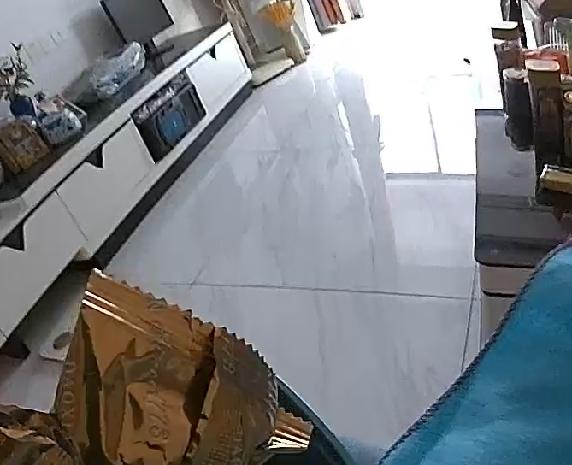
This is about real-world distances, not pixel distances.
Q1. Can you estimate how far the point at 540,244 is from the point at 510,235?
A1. Approx. 5.1 centimeters

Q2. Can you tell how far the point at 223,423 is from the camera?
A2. Approx. 10.0 centimeters

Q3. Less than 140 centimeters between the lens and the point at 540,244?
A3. Yep

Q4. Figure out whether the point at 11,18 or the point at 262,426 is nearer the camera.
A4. The point at 262,426

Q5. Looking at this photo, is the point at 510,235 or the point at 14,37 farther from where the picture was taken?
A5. The point at 14,37

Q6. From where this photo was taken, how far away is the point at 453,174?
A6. Approx. 164.1 centimeters

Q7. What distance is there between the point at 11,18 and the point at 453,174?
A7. Approx. 168.0 centimeters

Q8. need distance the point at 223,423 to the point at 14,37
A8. Approx. 208.5 centimeters

